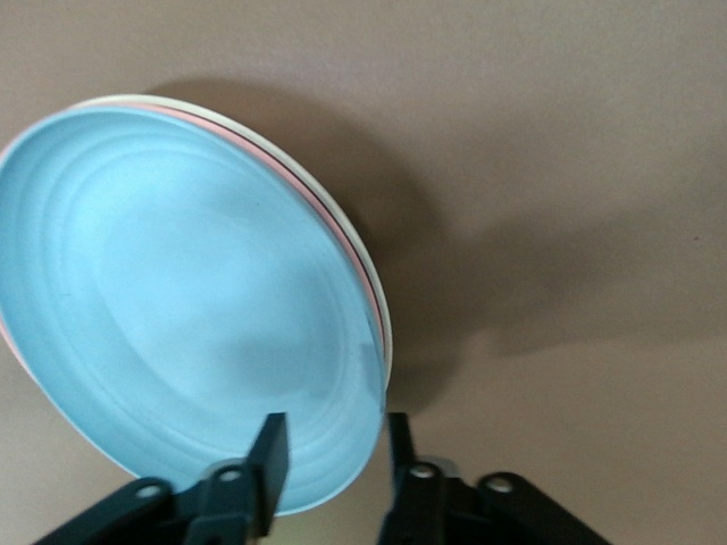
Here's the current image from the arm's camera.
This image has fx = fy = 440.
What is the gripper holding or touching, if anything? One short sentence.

The gripper's jaws are at the edge of a stack of plates, but it's unclear whether they touch it.

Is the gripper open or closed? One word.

Open

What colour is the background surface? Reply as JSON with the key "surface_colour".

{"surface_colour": "beige"}

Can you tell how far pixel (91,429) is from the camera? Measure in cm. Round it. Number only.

23

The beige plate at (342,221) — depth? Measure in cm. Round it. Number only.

16

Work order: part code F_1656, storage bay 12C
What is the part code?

F_1656

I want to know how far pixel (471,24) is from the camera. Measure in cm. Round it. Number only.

14

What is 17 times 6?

102

